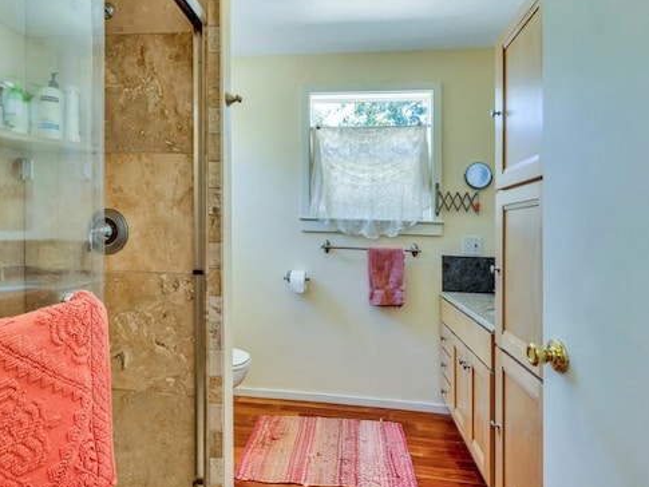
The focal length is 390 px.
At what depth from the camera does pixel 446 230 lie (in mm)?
2745

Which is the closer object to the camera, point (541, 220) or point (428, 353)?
point (541, 220)

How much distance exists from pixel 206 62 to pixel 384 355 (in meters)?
2.16

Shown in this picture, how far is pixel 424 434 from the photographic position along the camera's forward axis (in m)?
2.43

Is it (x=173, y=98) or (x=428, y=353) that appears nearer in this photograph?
(x=173, y=98)

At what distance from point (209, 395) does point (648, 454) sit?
4.35 feet

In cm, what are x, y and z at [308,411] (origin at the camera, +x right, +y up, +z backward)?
(-12, -113, -266)

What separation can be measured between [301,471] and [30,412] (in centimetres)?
175

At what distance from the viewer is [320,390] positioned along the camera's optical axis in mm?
2812

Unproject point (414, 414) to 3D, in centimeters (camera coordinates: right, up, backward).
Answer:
(59, -114, -270)

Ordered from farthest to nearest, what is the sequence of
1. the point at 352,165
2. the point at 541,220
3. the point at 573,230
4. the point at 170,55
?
1. the point at 352,165
2. the point at 170,55
3. the point at 541,220
4. the point at 573,230

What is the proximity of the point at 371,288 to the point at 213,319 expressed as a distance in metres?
1.43

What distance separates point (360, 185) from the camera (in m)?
2.74

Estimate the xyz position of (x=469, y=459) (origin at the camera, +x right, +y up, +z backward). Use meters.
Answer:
(0.76, -1.15, -2.18)

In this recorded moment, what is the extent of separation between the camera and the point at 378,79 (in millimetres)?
2752

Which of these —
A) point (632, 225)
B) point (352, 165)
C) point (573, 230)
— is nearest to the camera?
point (632, 225)

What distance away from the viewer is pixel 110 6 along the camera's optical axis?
1.46 metres

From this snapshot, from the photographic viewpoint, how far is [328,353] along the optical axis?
2.80 meters

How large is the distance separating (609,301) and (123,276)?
1.55m

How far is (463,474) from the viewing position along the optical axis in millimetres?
2040

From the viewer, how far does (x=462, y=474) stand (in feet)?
6.69

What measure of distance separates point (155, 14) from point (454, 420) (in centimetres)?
265

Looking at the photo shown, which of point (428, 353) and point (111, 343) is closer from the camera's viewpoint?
point (111, 343)
